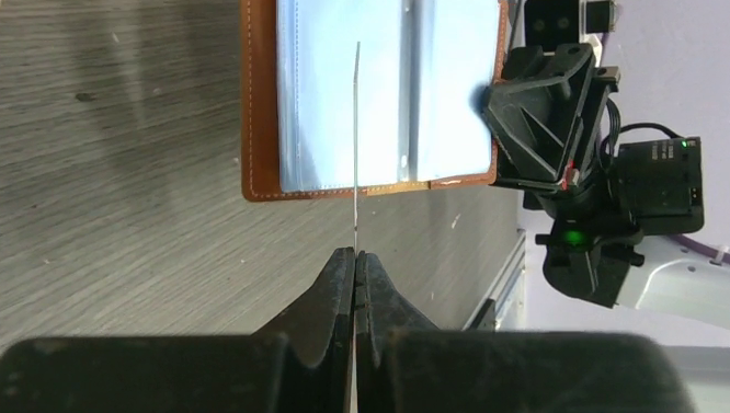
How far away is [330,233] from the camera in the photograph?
316mm

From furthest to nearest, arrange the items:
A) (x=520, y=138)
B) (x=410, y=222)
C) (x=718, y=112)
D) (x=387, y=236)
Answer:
(x=718, y=112) > (x=410, y=222) > (x=387, y=236) > (x=520, y=138)

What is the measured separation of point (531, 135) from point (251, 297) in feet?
0.62

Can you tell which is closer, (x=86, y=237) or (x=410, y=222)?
(x=86, y=237)

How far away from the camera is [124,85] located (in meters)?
0.18

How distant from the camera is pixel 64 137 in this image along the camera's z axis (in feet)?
0.54

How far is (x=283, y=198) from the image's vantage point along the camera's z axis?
0.630ft

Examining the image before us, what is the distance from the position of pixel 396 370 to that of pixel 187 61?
0.20 meters

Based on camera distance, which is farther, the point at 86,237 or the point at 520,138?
the point at 520,138

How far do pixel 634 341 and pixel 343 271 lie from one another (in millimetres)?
88

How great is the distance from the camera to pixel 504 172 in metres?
0.31

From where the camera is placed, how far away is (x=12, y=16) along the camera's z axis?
14.6 centimetres

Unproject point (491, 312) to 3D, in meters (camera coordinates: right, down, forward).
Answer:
(0.177, 0.149, 0.664)

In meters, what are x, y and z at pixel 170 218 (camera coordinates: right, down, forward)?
(-0.085, 0.005, 0.206)

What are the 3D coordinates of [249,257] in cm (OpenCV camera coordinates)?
(-6.1, 2.7, 25.1)

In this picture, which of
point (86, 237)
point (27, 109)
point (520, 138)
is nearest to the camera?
point (27, 109)

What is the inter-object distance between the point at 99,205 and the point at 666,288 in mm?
402

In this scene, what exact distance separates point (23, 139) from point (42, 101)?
14mm

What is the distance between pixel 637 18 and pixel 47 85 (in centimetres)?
70.7

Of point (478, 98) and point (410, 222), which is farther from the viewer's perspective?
point (410, 222)

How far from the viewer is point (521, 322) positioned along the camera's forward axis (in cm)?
87.6

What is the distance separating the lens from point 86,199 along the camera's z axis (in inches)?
6.80

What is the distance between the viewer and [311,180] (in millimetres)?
195
